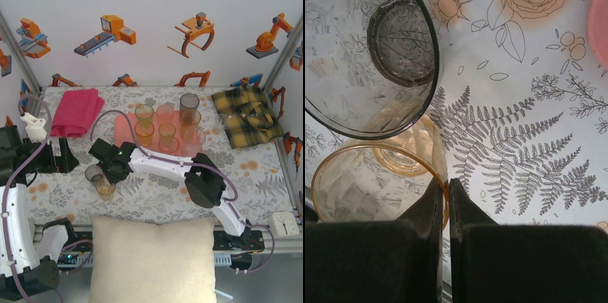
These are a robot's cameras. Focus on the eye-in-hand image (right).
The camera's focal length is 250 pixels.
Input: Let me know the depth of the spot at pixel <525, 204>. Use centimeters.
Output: about 21.3 cm
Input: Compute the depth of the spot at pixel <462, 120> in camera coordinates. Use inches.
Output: about 7.4 in
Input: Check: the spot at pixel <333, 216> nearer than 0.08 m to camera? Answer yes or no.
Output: no
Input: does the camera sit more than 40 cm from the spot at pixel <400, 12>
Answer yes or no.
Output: no
